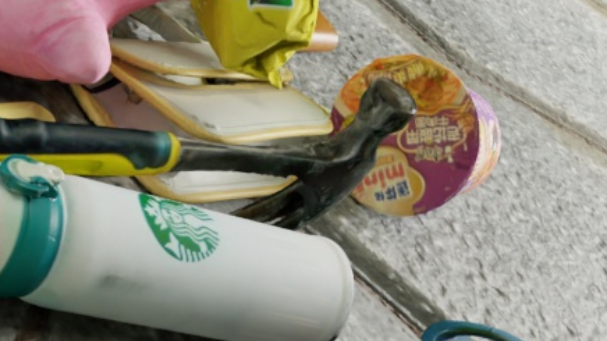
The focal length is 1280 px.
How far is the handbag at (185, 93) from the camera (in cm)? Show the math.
Opposite edges: (110, 73), (289, 182)
Physical size ~ 13.6 cm
Size in pixels = sqrt((289 - 110)**2 + (182 - 73)**2) = 210 px
Distance = focal length * physical size / size in pixels = 1280 * 13.6 / 210 = 82.9 cm
